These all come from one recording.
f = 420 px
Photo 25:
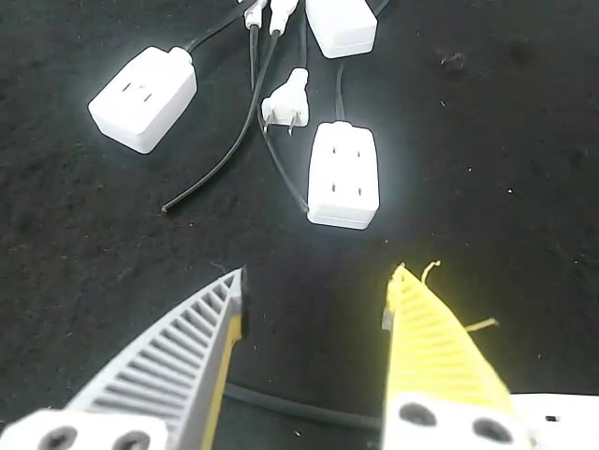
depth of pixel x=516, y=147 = 24.3 cm.
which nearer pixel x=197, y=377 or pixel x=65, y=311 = Pixel x=197, y=377.
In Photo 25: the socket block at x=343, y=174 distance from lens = 19.6 cm.
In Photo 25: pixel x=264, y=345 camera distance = 17.5 cm.
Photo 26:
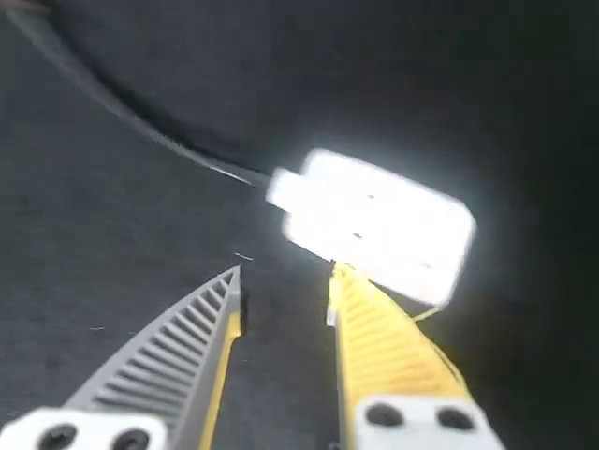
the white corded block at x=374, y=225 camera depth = 14.5 cm.
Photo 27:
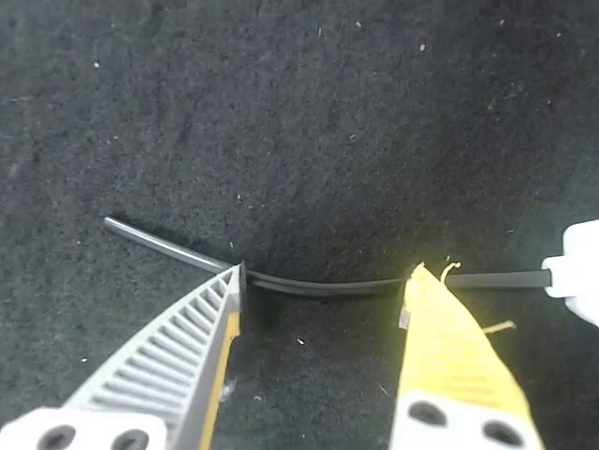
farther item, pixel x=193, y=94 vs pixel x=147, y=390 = Pixel x=193, y=94.
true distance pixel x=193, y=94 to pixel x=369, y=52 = 5.2 cm.
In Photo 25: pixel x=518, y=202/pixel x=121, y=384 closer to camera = Pixel x=121, y=384.
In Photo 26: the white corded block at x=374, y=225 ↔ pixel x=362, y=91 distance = 4.4 cm.
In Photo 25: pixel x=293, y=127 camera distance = 22.8 cm.
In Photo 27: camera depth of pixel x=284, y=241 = 12.6 cm.
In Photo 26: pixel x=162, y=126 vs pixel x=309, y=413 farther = Pixel x=309, y=413.
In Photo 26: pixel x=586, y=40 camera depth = 13.2 cm.
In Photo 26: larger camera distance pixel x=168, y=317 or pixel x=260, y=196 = Pixel x=260, y=196.
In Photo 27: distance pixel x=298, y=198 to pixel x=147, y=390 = 6.6 cm.
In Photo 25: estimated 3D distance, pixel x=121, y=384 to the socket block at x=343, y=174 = 13.8 cm.
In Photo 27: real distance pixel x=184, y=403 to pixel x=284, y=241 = 5.8 cm.
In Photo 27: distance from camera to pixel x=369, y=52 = 12.4 cm.
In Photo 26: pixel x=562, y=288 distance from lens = 15.8 cm.
